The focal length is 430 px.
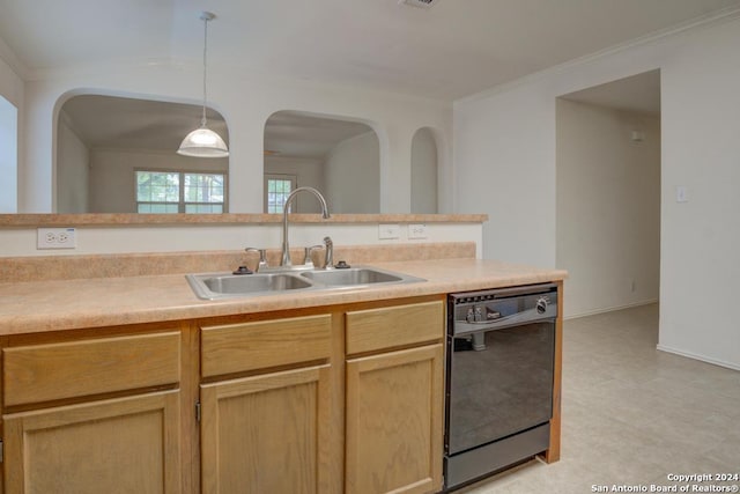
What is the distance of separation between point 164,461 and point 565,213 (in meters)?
4.19

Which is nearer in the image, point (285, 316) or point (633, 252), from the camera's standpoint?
point (285, 316)

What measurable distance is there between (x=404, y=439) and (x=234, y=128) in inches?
145

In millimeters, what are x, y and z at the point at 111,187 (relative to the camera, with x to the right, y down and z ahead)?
(-4893, -1117, 8133)

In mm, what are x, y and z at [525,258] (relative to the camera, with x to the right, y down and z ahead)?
(1670, 124, 4613)

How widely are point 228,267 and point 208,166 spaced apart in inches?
303

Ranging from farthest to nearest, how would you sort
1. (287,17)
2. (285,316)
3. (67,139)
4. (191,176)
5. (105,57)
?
1. (191,176)
2. (67,139)
3. (105,57)
4. (287,17)
5. (285,316)

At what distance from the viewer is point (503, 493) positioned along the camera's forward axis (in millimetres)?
1653

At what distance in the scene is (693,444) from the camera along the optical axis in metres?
1.98

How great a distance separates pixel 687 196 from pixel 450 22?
2229 millimetres

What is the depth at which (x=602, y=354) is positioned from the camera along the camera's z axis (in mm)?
3295

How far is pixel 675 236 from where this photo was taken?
132 inches

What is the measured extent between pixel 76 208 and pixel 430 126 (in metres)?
5.71

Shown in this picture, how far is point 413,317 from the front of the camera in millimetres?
1449

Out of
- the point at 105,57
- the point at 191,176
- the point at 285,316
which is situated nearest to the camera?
the point at 285,316

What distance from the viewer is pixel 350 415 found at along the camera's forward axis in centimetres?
137

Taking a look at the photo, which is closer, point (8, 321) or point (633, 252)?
point (8, 321)

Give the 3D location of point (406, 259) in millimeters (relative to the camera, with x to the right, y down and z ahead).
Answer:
(184, 64, 2168)

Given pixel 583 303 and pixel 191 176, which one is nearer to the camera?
pixel 583 303

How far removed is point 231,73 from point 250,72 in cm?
18

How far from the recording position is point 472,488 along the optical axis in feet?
5.53

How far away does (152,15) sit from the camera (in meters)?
3.10

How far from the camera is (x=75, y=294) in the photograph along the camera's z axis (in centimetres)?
128
